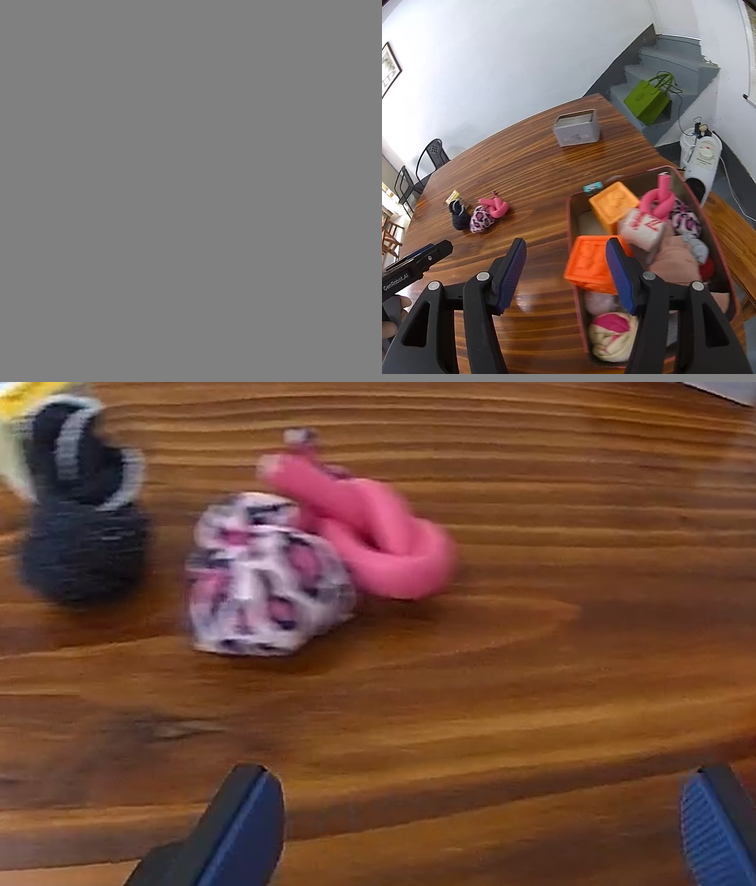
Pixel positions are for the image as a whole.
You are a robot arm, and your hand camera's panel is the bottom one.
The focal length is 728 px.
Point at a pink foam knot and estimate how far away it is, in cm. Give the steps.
Location: (372, 529)
Edge pixels: (268, 455), (440, 591)
Span in the image = √((440 - 268)² + (591 - 455)²) = 219 px
Actual span ≈ 8.7 cm
Distance from the camera = focal length × actual span / span in the image = 728 × 8.7 / 219 = 28.9 cm
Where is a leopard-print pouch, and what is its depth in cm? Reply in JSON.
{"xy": [265, 583], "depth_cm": 24.1}
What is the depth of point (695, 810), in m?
0.111
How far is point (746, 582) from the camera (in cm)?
35.2
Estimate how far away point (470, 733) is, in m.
0.268
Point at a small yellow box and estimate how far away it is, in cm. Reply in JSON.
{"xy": [24, 400], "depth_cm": 24.6}
